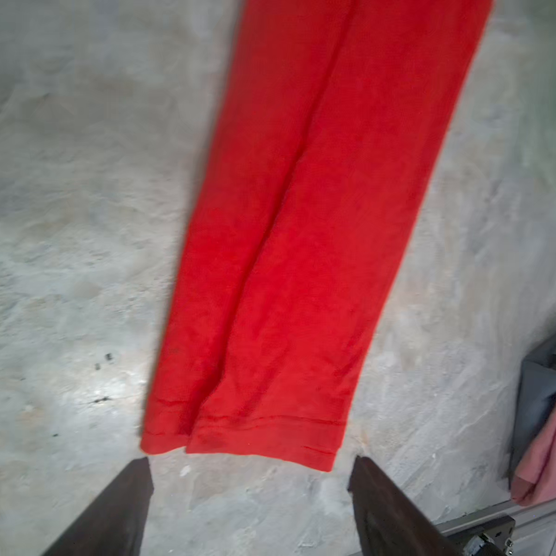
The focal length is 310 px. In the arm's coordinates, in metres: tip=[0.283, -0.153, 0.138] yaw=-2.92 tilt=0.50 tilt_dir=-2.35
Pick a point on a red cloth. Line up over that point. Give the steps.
Red cloth: at (348, 74)
Spot straight below the gripper: (171, 339)
Error right in the picture: about 0.128 m
Error up in the picture: about 0.163 m
Picture right, in the arm's axes = (cos(yaw), sin(yaw)) = (cos(-2.92), sin(-2.92)) = (-0.976, -0.220)
Picture up, in the arm's axes = (-sin(yaw), cos(yaw)) = (0.220, -0.976)
Move = error right * picture right + error up * picture up = 0.128 * (-0.976, -0.220) + 0.163 * (0.220, -0.976) = (-0.089, -0.187) m
New position = tip + move = (0.283, -0.153) + (-0.089, -0.187) = (0.194, -0.340) m
Distance to move = sqrt((-0.089)^2 + (-0.187)^2) = 0.207 m
Lined up already (within 0.02 m)? 0.207 >= 0.02, so no
